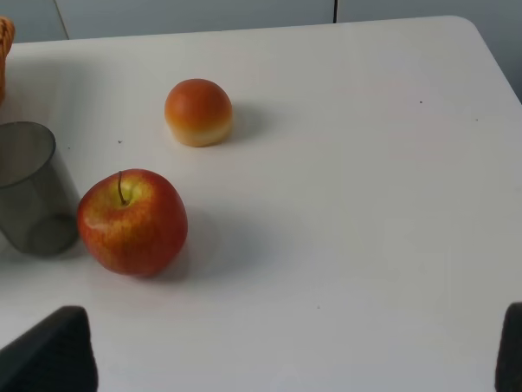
Along the gripper's pointing direction, the cup at pixel (31,201) lies ahead of the fingertips by 25.3 centimeters.
To line up with the cup at pixel (31,201), the gripper must shift left.
The apple at pixel (132,223) lies roughly 27.6 centimeters from the fingertips.
